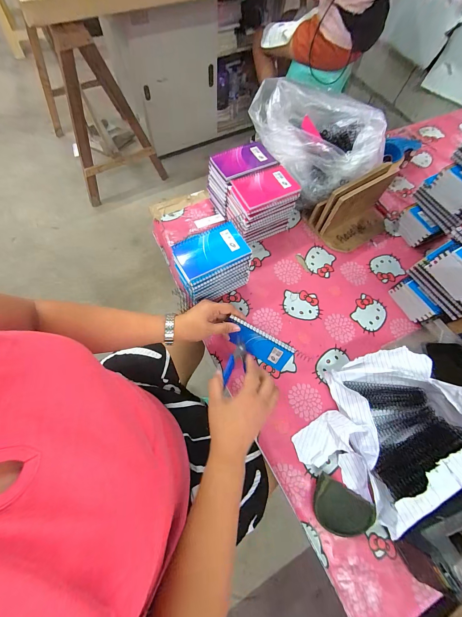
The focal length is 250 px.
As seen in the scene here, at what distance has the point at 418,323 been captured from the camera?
54.8cm

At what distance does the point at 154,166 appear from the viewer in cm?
153.3

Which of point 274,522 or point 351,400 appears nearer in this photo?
point 351,400

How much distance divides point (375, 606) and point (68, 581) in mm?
466

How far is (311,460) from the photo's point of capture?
43.8cm

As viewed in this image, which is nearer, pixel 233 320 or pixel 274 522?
pixel 233 320

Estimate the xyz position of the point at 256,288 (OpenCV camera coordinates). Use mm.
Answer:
(58, -46, 576)

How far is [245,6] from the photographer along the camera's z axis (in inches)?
48.55

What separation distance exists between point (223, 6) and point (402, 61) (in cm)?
98.1

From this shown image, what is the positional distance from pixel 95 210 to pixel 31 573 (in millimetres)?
1734

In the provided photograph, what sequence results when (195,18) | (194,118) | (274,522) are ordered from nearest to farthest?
(274,522) < (195,18) < (194,118)

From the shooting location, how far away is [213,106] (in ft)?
5.109

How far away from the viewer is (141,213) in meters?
1.511

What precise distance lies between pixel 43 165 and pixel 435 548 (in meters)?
2.252

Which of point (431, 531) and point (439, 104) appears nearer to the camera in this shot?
point (431, 531)

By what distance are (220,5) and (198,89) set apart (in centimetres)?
34.0

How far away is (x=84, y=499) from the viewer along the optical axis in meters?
0.186

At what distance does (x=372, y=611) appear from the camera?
365mm

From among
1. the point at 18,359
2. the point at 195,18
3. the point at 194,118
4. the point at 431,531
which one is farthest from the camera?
the point at 194,118

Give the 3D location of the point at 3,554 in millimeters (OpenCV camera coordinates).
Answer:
(-130, 141, 143)

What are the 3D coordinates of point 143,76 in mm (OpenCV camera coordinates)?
(-476, -1258, 1355)

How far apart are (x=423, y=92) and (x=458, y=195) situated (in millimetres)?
1362

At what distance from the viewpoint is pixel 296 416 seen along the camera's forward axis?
47.2cm
